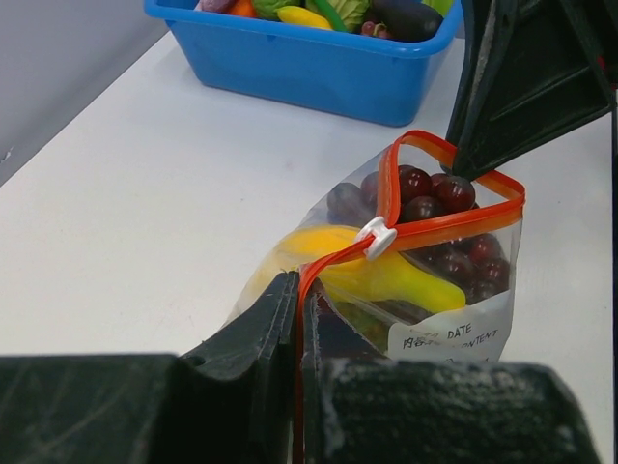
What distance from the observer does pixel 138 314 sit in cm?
40.4

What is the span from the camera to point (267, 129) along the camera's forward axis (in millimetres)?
550

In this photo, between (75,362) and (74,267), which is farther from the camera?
(74,267)

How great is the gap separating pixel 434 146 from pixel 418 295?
0.304ft

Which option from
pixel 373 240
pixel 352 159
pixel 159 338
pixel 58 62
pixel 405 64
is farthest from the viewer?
pixel 58 62

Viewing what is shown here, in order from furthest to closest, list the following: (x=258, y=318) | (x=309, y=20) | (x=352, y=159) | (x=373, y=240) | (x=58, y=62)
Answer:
1. (x=58, y=62)
2. (x=309, y=20)
3. (x=352, y=159)
4. (x=373, y=240)
5. (x=258, y=318)

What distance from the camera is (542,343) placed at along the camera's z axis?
347 millimetres

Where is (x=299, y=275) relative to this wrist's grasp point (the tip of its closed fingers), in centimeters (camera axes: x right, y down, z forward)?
(-0.1, -0.4, -1.1)

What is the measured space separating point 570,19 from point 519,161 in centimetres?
30.8

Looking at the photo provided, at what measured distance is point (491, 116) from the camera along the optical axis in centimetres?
21.7

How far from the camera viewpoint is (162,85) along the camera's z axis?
0.634 metres

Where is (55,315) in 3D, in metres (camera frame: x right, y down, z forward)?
(-0.250, 0.082, 0.413)

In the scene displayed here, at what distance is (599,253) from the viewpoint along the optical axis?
1.286 ft

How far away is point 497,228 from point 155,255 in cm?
35.9

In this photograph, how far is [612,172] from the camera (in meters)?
0.454

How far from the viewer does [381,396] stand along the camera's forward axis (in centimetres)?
3.2

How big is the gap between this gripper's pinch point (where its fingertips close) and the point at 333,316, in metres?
0.049

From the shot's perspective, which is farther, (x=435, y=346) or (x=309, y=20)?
(x=309, y=20)

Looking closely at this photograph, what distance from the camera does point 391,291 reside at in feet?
0.550

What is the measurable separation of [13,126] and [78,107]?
0.295ft

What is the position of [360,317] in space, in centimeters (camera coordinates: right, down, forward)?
(2.0, 3.4, 16.4)

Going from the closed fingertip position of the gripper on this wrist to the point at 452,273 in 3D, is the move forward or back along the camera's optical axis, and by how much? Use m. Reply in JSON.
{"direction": "forward", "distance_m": 0.033}

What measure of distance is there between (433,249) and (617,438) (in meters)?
0.258

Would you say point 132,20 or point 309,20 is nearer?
point 309,20

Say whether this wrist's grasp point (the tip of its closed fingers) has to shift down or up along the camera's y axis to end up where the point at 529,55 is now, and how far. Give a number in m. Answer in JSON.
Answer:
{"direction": "up", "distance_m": 0.105}

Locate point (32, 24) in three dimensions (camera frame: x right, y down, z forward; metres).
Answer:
(-0.370, -0.277, 0.564)

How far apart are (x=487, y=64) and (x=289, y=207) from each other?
0.283 m
